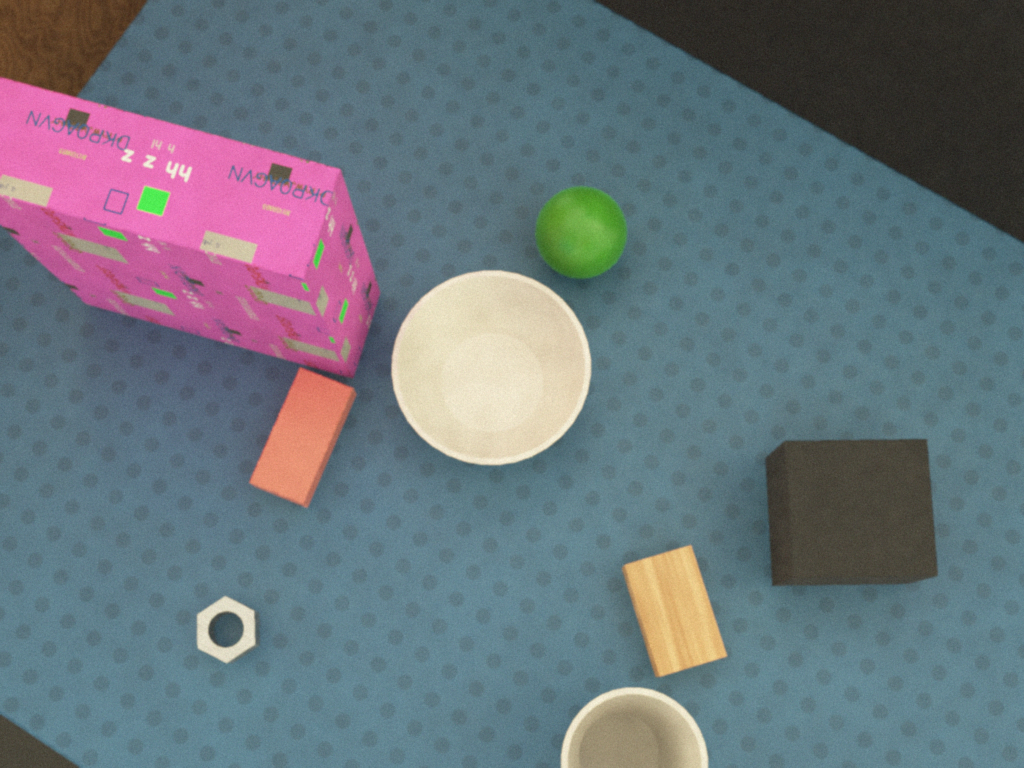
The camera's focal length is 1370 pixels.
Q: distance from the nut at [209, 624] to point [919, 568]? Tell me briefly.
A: ~394 mm
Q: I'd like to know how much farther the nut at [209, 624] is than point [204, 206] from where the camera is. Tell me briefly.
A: My estimate is 146 mm.
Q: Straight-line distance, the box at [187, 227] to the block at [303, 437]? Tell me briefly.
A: My estimate is 198 mm.
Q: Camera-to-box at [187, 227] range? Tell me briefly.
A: About 629 mm.
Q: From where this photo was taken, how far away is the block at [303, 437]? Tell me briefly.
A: Approximately 797 mm.
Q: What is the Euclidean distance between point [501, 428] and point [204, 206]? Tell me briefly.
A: Estimated: 250 mm.
